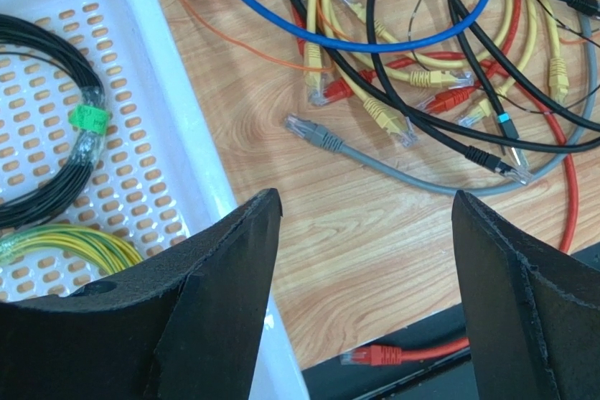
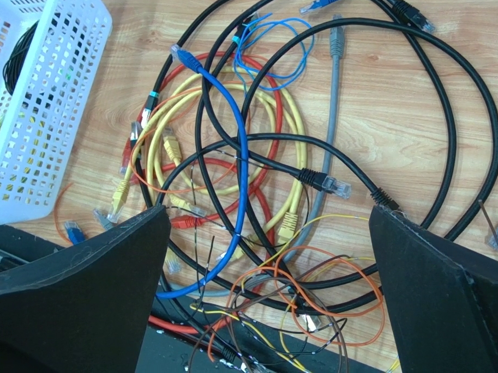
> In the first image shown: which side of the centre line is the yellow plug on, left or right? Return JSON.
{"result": "right"}
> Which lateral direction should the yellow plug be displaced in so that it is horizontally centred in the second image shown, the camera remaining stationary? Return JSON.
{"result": "right"}
